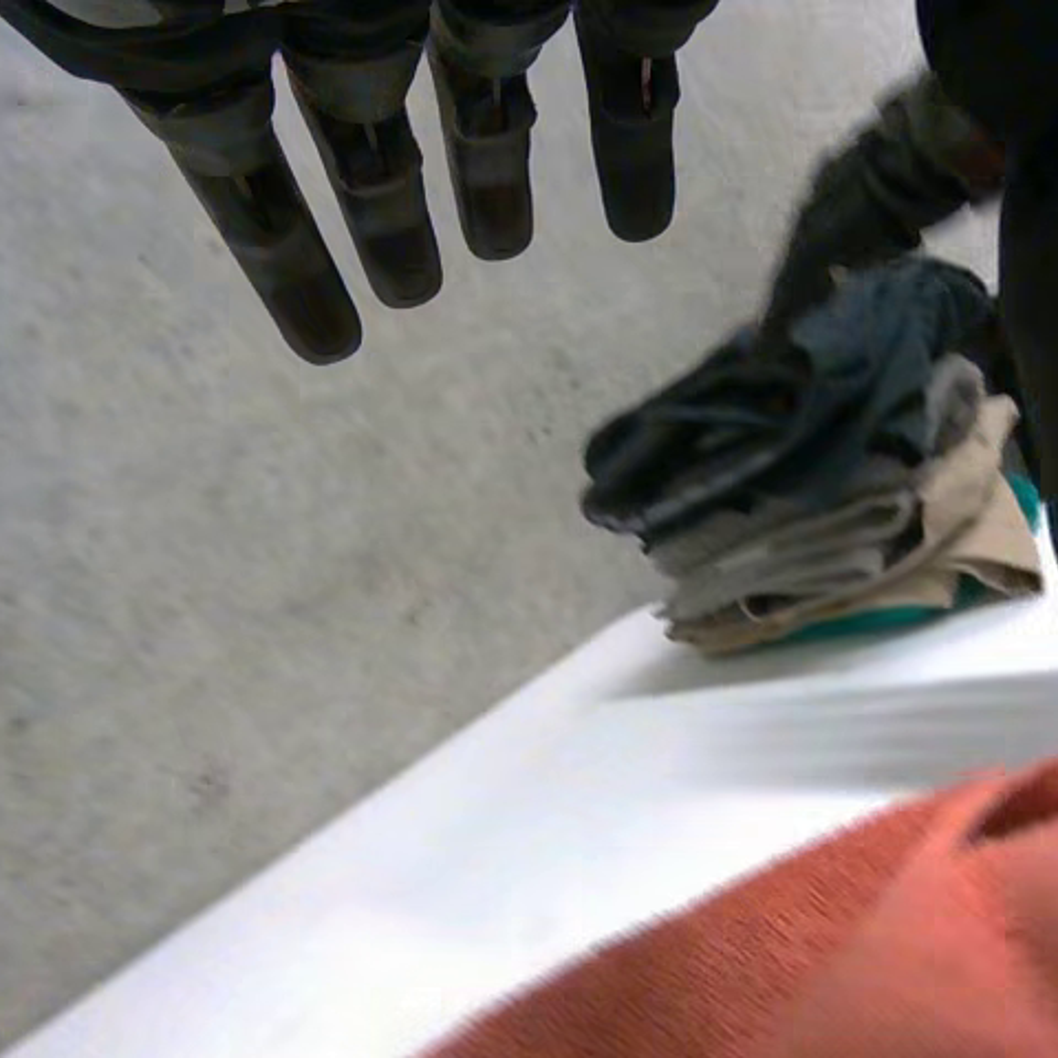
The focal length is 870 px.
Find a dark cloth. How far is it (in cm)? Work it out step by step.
Position in the image: (757, 424)
Edges: (752, 336), (836, 501)
Apparent size = √((836 − 752)² + (501 − 336)²) = 185 px
Real size ≈ 9.8 cm
Depth = focal length × real size / apparent size = 870 × 9.8 / 185 = 46.1 cm
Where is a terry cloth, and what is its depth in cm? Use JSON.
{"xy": [953, 395], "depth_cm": 52.1}
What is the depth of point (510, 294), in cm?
89.5
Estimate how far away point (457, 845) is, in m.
0.487
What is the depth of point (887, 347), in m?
0.452
